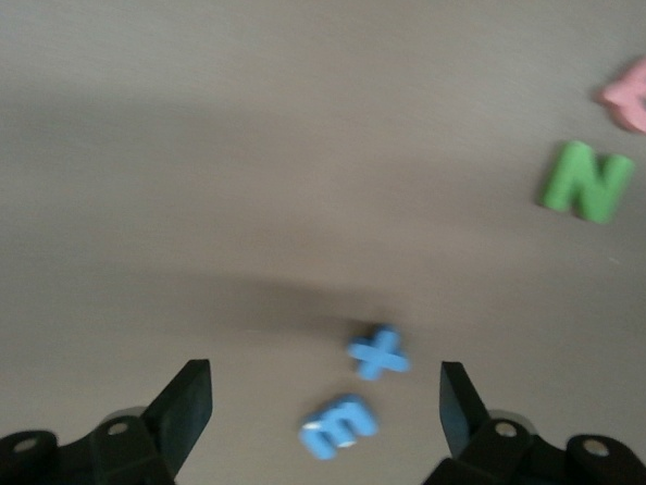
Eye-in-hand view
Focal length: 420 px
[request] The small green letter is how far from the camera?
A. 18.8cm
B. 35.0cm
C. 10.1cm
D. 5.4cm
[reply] A. 18.8cm
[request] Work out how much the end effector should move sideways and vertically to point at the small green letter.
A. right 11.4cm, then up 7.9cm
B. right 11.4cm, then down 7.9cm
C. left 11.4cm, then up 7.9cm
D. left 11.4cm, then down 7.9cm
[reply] A. right 11.4cm, then up 7.9cm
